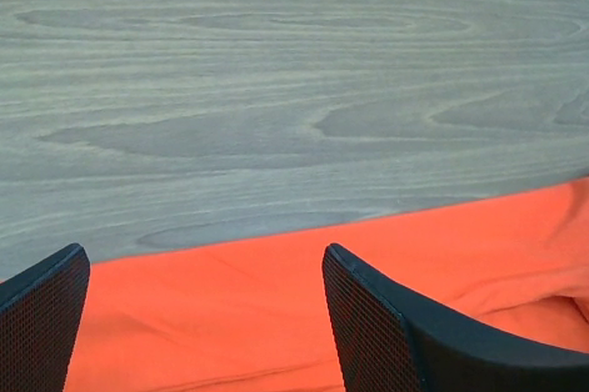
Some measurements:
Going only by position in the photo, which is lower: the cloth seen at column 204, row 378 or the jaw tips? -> the cloth seen at column 204, row 378
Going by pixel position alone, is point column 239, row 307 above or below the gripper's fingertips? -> below
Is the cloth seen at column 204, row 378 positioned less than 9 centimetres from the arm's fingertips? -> no
